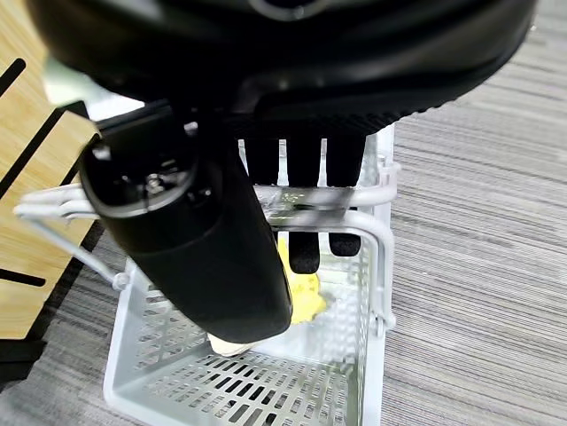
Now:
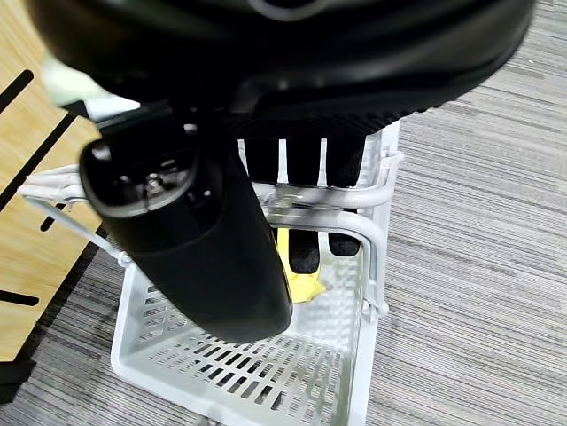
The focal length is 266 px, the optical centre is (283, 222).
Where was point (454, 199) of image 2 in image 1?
[452, 173]
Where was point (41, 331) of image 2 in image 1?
[50, 312]
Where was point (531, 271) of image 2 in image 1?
[528, 242]
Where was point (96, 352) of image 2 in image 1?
[102, 330]
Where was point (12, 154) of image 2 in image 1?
[12, 141]
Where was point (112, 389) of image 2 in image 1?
hidden
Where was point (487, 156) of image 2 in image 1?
[486, 128]
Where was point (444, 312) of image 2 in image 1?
[439, 285]
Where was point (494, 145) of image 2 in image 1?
[493, 116]
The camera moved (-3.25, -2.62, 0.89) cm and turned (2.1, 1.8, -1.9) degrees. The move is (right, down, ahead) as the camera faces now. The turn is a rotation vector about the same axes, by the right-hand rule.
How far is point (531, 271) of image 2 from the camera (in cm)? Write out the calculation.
Match in image 1: (528, 242)
Lens distortion: small
Without the rotation = (528, 242) rotated by (-2.1, -1.8, 1.9) degrees = (513, 259)
Parallax in x = 513 - 531 = -18 px
Pixels from centre = 513 - 283 = 230 px
Depth = (focal length · move right - pixels from centre · move ahead) / parallax = (266 · (-3.25) - 230 · 0.89) / (-18) = (-864.5 - 204.7) / (-18) = -1069.2 / (-18) = 59.4 cm
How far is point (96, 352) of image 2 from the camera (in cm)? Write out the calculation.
Match in image 1: (102, 330)
Lens distortion: small
Without the rotation = (102, 330) rotated by (-2.1, -1.8, 1.9) degrees = (83, 338)
Parallax in y = 338 - 352 = -14 px
Pixels from centre = 338 - 222 = 116 px
Depth = (focal length · move down - pixels from centre · move ahead) / parallax = (266 · (-2.62) - 116 · 0.89) / (-14) = (-696.92 - 103.24) / (-14) = -800.16 / (-14) = 57.2 cm
